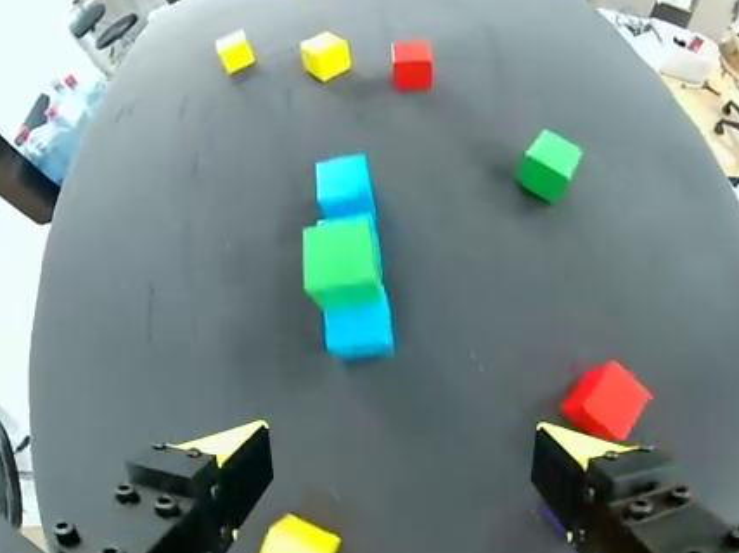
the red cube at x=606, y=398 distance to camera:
14.0 centimeters
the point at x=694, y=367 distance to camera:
15.9 centimeters
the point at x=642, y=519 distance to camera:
4.3 centimeters
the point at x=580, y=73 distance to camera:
26.3 centimeters
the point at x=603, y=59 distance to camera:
27.1 centimeters
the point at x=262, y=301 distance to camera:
21.5 centimeters
